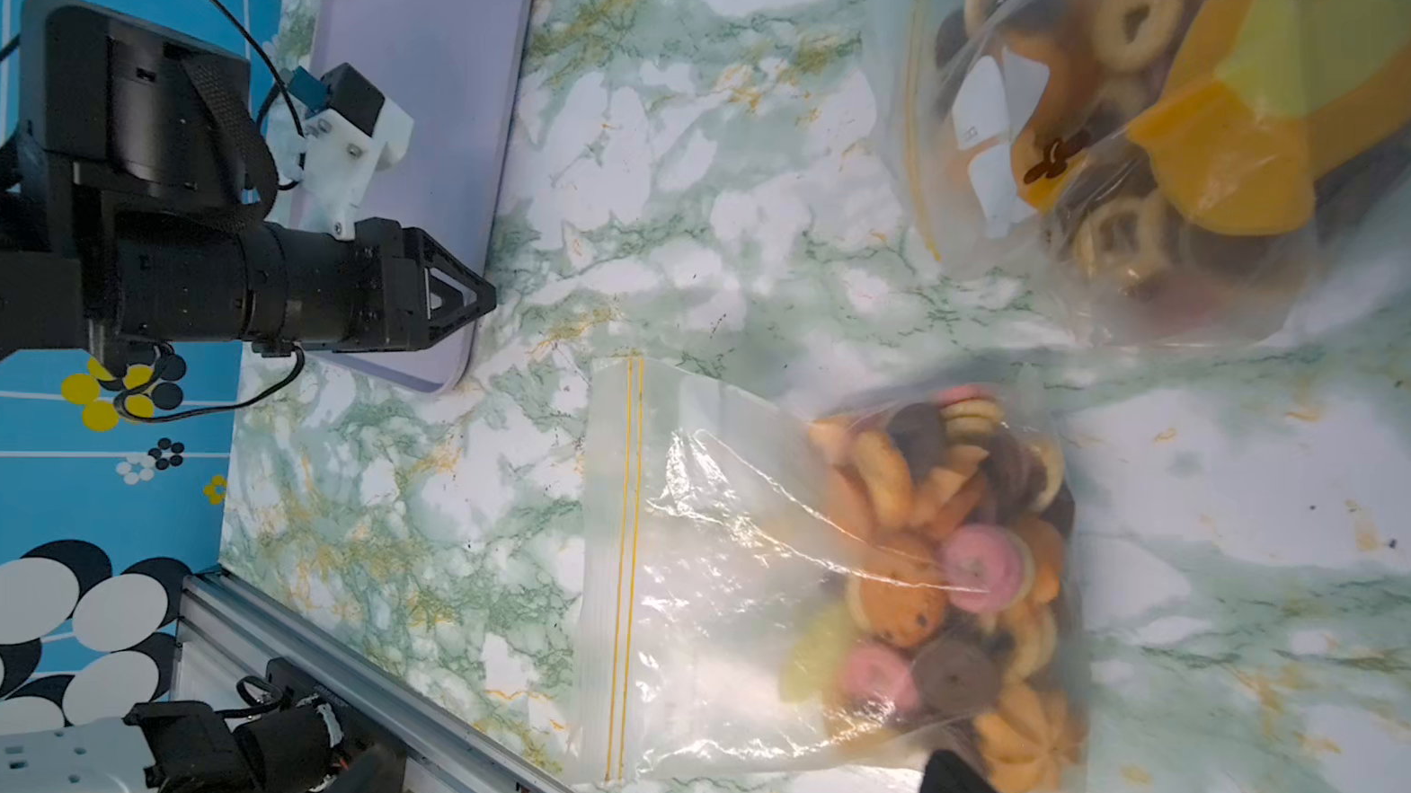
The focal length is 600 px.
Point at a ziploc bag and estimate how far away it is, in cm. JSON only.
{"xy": [832, 602], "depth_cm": 29.1}
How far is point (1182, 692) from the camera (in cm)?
22.4
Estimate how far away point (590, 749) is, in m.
0.359
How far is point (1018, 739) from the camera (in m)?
0.223
